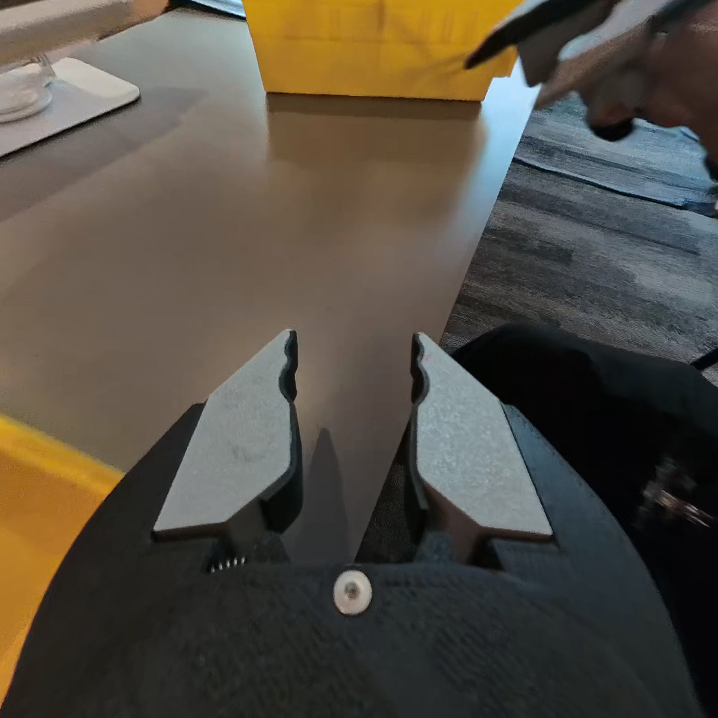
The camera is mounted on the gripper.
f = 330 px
What's the camera's distance to the brown table at pixel (218,248)? Use centimeters.
Somewhere near 26.0 cm.
Compute the depth of point (658,95) in camera coordinates. Use centimeters.
Roughly 26.5 cm.
Is point (234,269) or the yellow bin at pixel (371,37) the nearer one?
That's point (234,269).
Can you tell if point (327,193) is closer to the camera than point (155,376)? Return a boolean.
False
I want to know how far the brown table at pixel (218,248) is from point (614,432). Use centimeters.
Straight line: 39.1 cm.
Which has more distance from the camera: point (614,432) or point (3,611)?
The more distant is point (614,432).
What's the distance to point (11,11) from the camera position? Use centimeters.
Looks like 24.2 cm.
